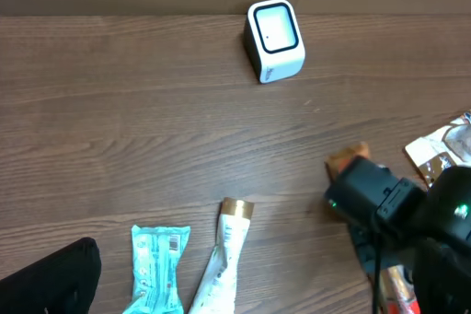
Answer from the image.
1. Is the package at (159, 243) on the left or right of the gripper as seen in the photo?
left
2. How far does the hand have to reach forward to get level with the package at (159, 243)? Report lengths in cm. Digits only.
26
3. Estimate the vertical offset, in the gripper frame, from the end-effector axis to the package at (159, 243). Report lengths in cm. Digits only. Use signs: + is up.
-25
